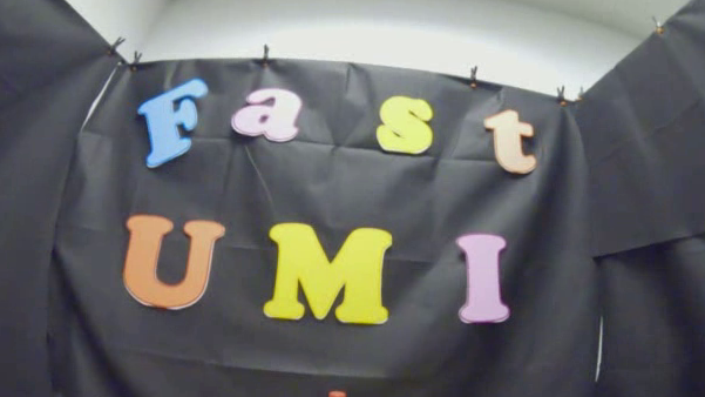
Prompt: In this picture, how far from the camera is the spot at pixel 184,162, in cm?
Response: 118.9 cm from the camera.

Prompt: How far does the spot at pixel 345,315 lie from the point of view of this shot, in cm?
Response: 103.1 cm or so.

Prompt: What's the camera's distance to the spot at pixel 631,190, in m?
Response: Close to 0.923 m.

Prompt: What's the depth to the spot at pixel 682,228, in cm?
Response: I'd estimate 70.1 cm.

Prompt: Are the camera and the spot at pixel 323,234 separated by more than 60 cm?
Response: Yes.

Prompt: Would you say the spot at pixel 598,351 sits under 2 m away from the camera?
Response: Yes.

